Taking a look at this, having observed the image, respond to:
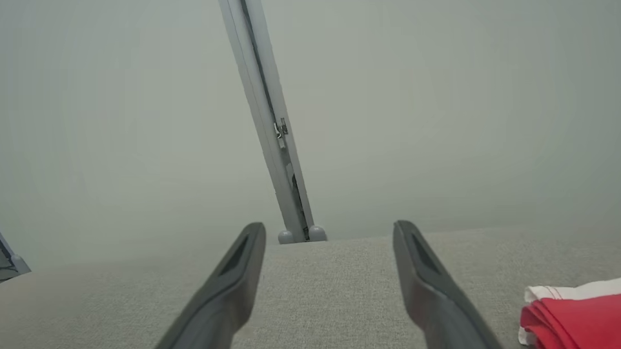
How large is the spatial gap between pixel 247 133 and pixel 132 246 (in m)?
0.50

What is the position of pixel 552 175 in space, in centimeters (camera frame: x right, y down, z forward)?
(45.4, 0.1, 57.3)

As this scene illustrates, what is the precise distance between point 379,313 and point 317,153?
0.45m

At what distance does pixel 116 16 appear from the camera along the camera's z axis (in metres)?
0.67

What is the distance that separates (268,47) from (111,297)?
0.49m

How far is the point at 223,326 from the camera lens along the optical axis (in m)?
0.07

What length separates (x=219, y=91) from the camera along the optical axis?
67.7cm

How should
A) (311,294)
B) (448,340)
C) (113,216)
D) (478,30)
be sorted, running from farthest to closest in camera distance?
(113,216) → (478,30) → (311,294) → (448,340)

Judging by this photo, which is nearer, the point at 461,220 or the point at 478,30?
the point at 478,30

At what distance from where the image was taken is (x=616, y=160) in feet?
1.75

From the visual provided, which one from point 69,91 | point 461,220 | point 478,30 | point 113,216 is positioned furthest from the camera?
point 113,216

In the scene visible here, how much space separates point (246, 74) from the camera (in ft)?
2.15

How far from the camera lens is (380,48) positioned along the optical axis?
0.58m

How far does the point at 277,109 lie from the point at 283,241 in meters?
0.31

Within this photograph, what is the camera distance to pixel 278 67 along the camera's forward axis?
2.112ft

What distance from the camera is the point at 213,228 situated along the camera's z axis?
0.81m

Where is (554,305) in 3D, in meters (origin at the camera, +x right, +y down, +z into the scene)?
(0.161, 0.086, 0.193)

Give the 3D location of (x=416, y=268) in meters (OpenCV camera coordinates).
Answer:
(0.028, 0.025, 0.081)

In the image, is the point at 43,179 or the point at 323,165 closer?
the point at 323,165

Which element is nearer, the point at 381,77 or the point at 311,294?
the point at 311,294

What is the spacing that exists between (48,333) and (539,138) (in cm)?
78.8

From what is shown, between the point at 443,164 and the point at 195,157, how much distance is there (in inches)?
21.31

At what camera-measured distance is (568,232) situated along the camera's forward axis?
348mm
